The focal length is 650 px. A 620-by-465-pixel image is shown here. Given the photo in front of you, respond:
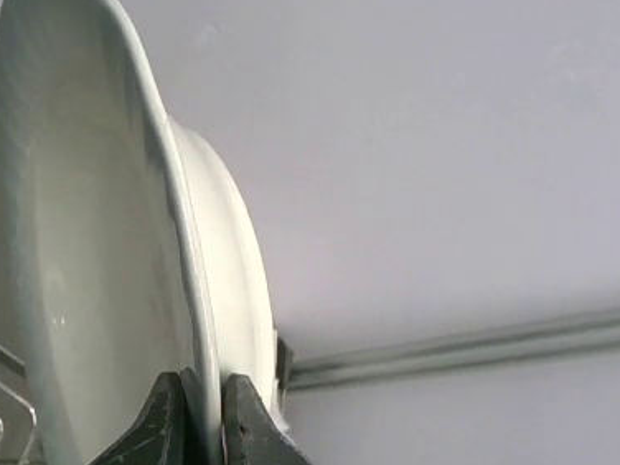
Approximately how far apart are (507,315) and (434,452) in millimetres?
161

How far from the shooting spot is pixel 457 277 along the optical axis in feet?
2.186

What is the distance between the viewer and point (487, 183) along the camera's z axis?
574 mm

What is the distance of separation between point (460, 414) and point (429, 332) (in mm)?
101

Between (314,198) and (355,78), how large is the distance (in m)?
0.135

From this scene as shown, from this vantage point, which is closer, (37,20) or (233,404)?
(233,404)

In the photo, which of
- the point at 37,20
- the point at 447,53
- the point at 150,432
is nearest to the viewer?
the point at 150,432

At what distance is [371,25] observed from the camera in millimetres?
486

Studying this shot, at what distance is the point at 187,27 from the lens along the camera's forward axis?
1.661ft

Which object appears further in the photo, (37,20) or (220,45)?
(220,45)

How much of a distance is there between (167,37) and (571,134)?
0.319 meters

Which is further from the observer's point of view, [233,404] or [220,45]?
[220,45]

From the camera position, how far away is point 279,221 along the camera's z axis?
0.647 meters

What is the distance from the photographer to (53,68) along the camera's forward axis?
193 millimetres

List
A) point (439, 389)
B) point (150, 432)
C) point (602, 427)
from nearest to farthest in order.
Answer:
point (150, 432) < point (602, 427) < point (439, 389)

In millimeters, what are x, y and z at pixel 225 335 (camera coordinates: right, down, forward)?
(-18, 22, 137)

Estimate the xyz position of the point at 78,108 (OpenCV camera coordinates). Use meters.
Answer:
(-0.071, -0.038, 0.194)

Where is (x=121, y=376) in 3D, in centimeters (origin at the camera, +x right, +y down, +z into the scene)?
(-6.1, 4.7, 20.1)

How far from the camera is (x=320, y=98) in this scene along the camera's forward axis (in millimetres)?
535

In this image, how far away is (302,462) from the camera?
0.092m

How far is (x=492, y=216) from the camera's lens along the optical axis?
0.601 m

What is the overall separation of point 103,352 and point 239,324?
8.5cm

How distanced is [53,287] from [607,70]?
41.5cm
